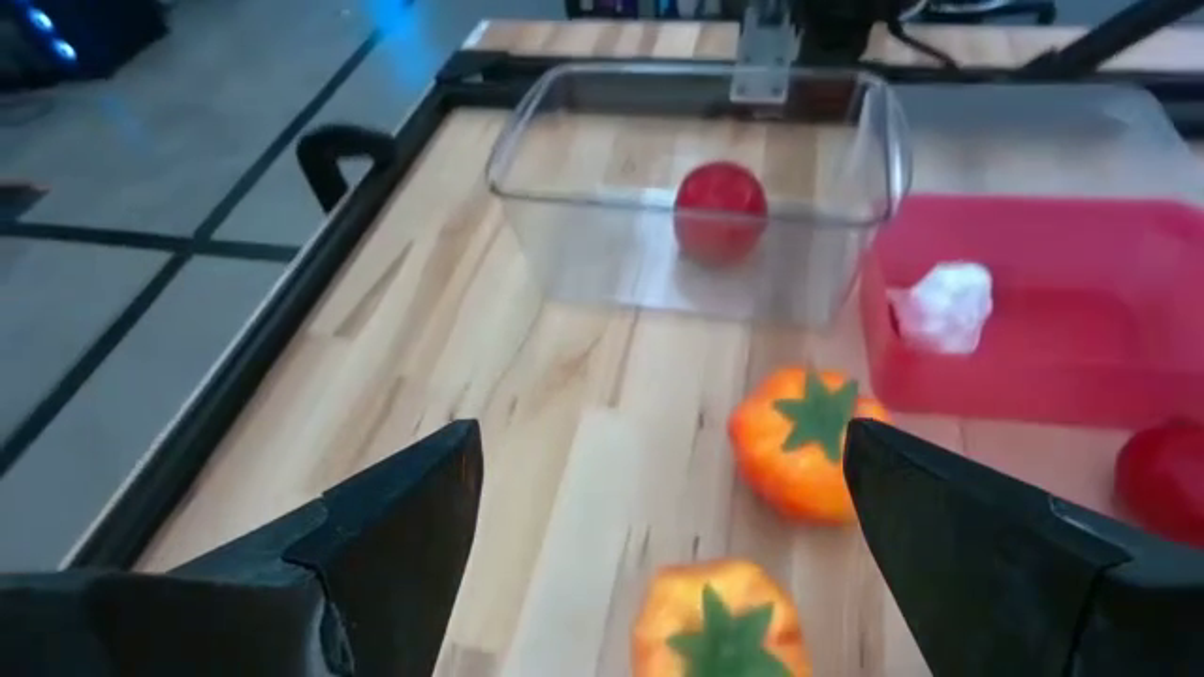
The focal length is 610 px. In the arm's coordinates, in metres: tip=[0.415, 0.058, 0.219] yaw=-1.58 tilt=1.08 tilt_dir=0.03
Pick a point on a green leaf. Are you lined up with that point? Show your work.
Green leaf: at (821, 412)
Spot straight below the gripper: below the picture
Gap right in the picture: about 0.080 m
Gap up in the picture: about 0.113 m
Picture right, in the arm's axes = (cos(yaw), sin(yaw)) = (cos(-1.58), sin(-1.58)) = (-0.009, -1.000)
Picture up, in the arm's axes = (-sin(yaw), cos(yaw)) = (1.000, -0.009)
Move = gap right * picture right + gap up * picture up = 0.080 * (-0.009, -1.000) + 0.113 * (1.000, -0.009) = (0.112, -0.081) m
New position = tip + move = (0.415, 0.058) + (0.112, -0.081) = (0.527, -0.023) m
Distance to move = sqrt(0.112^2 + (-0.081)^2) = 0.138 m
Lined up (within 0.02 m)? 0.138 >= 0.02, so no
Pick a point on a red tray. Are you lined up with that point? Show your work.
Red tray: at (1084, 335)
Spot straight below the gripper: below the picture
Gap right in the picture: about 0.271 m
Gap up in the picture: about 0.197 m
Picture right, in the arm's axes = (cos(yaw), sin(yaw)) = (cos(-1.58), sin(-1.58)) = (-0.009, -1.000)
Picture up, in the arm's axes = (-sin(yaw), cos(yaw)) = (1.000, -0.009)
Move = gap right * picture right + gap up * picture up = 0.271 * (-0.009, -1.000) + 0.197 * (1.000, -0.009) = (0.195, -0.273) m
New position = tip + move = (0.415, 0.058) + (0.195, -0.273) = (0.610, -0.215) m
Distance to move = sqrt(0.195^2 + (-0.273)^2) = 0.335 m
Lined up (within 0.02 m)? 0.335 >= 0.02, so no
